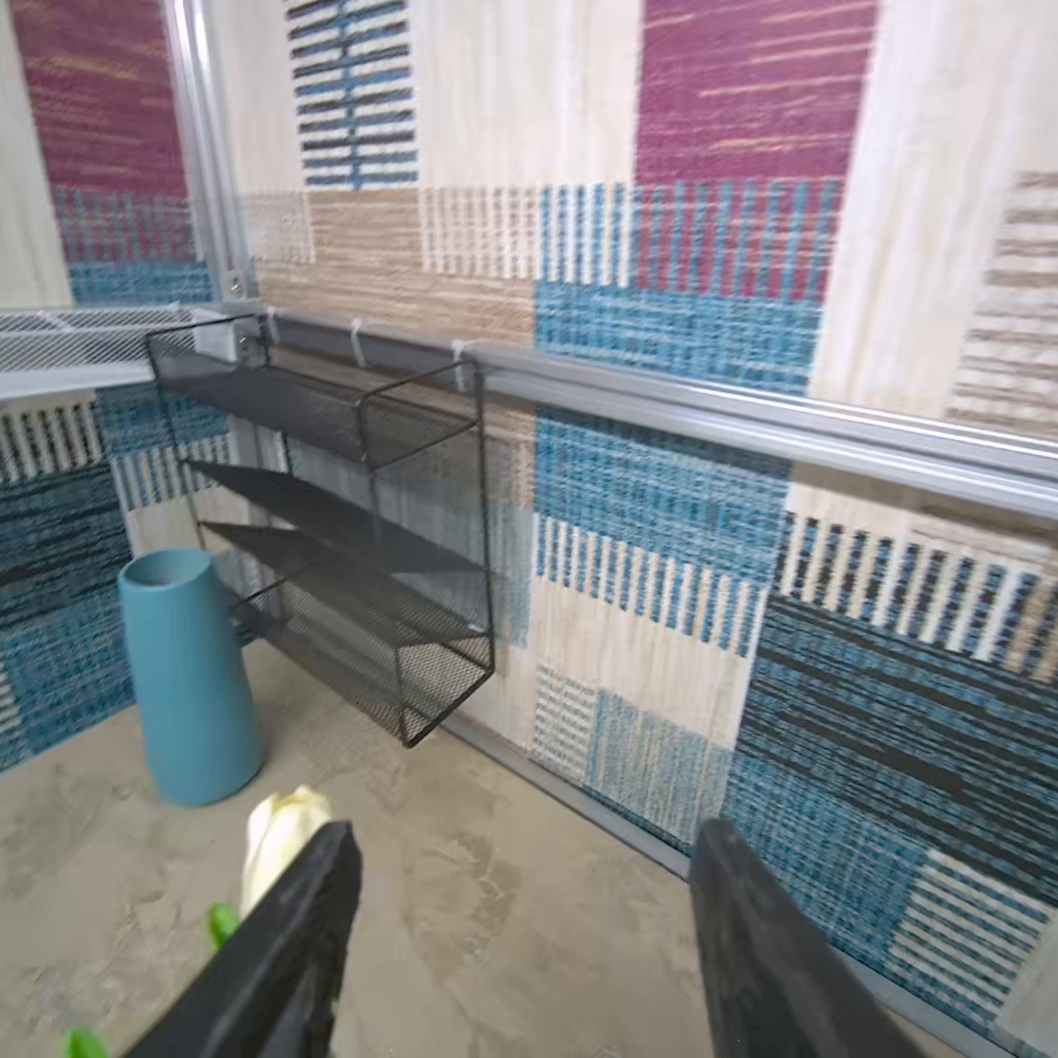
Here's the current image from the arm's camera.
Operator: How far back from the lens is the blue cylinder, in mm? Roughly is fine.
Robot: 530 millimetres
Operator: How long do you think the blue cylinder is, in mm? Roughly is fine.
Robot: 221 millimetres
